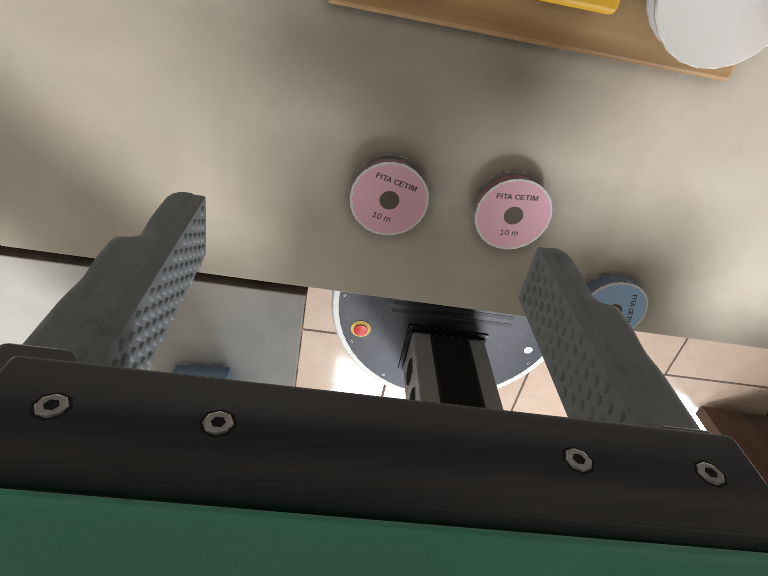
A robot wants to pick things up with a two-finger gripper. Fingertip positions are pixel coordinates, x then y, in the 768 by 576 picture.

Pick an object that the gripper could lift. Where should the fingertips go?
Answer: [[339, 197], [438, 188]]

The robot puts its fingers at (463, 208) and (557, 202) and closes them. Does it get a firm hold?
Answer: Yes

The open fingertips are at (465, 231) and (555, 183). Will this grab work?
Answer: Yes

